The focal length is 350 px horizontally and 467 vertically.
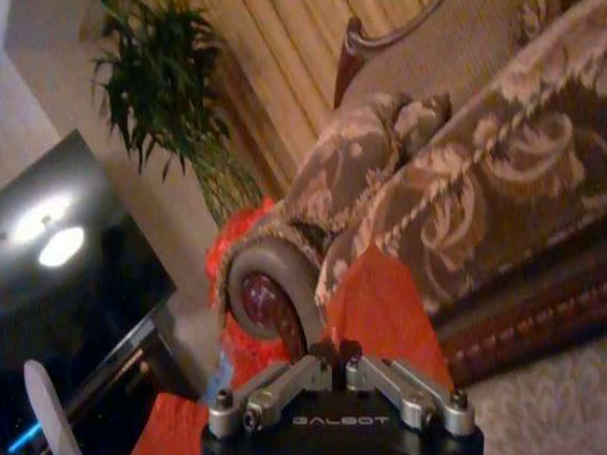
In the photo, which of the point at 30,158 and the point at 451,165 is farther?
the point at 30,158

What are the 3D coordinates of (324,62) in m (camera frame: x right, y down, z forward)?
(0.142, -0.801, 2.269)

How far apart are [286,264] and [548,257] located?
0.61m

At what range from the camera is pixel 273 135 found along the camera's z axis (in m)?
2.59

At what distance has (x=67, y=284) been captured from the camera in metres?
2.08

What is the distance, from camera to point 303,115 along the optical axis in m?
2.45

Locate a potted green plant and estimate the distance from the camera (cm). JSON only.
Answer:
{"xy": [162, 74], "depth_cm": 187.0}

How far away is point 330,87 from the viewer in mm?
2313

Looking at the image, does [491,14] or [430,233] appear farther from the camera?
[491,14]

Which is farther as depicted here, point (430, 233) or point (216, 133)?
point (216, 133)

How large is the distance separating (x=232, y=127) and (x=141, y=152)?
0.77 meters

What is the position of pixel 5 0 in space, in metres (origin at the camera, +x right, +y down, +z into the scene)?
(-1.739, -0.996, 2.087)

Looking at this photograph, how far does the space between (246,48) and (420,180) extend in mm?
2046

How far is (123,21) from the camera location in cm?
187.5

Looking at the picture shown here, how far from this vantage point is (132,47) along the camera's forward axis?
186.7 centimetres

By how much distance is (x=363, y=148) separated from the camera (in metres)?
0.94

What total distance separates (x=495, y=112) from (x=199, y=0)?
2406 mm

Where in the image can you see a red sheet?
(378,305)

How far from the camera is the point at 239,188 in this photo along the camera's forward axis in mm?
2037
